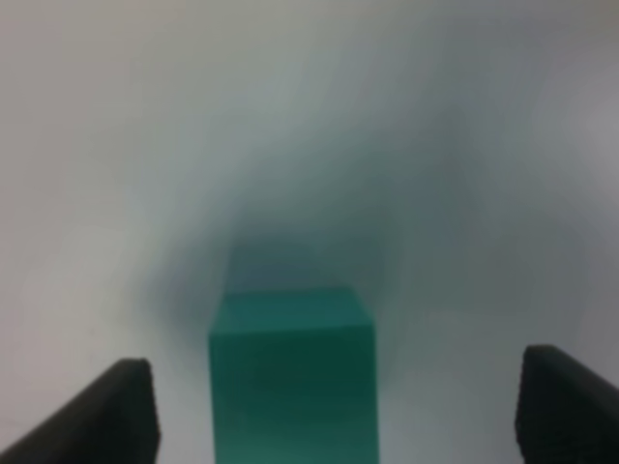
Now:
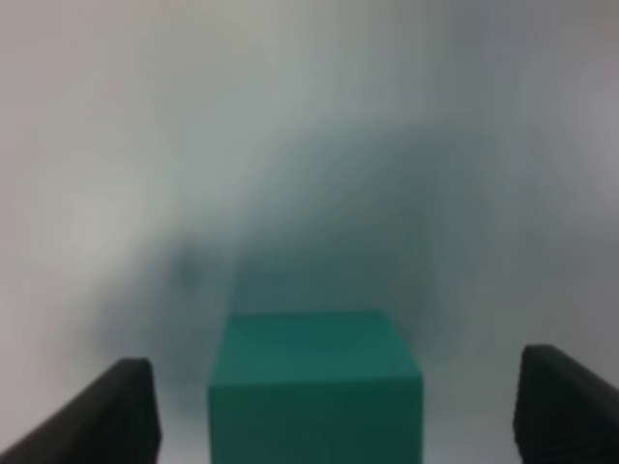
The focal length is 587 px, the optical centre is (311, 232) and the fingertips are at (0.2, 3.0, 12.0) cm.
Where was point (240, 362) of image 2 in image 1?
[234, 322]
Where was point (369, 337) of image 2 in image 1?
[339, 305]
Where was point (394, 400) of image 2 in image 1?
[353, 345]
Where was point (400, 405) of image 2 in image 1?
[359, 349]
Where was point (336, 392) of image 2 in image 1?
[308, 339]
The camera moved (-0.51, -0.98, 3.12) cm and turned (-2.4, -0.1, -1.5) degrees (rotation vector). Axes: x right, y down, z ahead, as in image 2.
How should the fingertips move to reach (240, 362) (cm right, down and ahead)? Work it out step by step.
Same point in image 1: (234, 322)
Lens distortion: small
Corrected for the turn = (234, 322) rotated by (2.4, 0.1, 1.5) degrees = (233, 295)
Shift in y = 295 − 362 = -67 px
Pixels from centre = 295 − 232 = 63 px
Depth = (focal length × move down − pixels from centre × move ahead) ÷ shift = (587 × (-0.98) − 63 × 3.12) ÷ (-67) = (-575.26 − 196.56) ÷ (-67) = -771.82 ÷ (-67) = 11.5 cm
Right of the camera = (x − centre x) × depth ÷ focal length = (240 − 311) × 11.5 ÷ 587 = -1.4 cm
Down from the camera = (y − centre y) × depth ÷ focal length = (362 − 232) × 11.5 ÷ 587 = 2.5 cm
Offset = (right, down, depth) − fingertips = (-1.4, 2.5, 11.5) − (0.2, 3.0, 12.0) = (-1.6, -0.5, -0.5) cm
Between the fingers? yes
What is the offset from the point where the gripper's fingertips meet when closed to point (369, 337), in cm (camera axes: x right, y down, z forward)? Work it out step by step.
Same point in image 1: (339, 305)
Lens distortion: small
Corrected for the turn = (339, 305) rotated by (2.4, 0.1, 1.5) degrees = (338, 281)
Shift in y = 281 − 337 = -56 px
Pixels from centre = 281 − 232 = 49 px
Depth = (focal length × move down − pixels from centre × move ahead) ÷ shift = (587 × (-0.98) − 49 × 3.12) ÷ (-56) = (-575.26 − 152.88) ÷ (-56) = -728.14 ÷ (-56) = 13.0 cm
Right of the camera = (x − centre x) × depth ÷ focal length = (369 − 311) × 13.0 ÷ 587 = 1.3 cm
Down from the camera = (y − centre y) × depth ÷ focal length = (337 − 232) × 13.0 ÷ 587 = 2.3 cm
Offset = (right, down, depth) − fingertips = (1.3, 2.3, 13.0) − (0.2, 3.0, 12.0) = (1.1, -0.7, 1.0) cm
Between the fingers? maybe
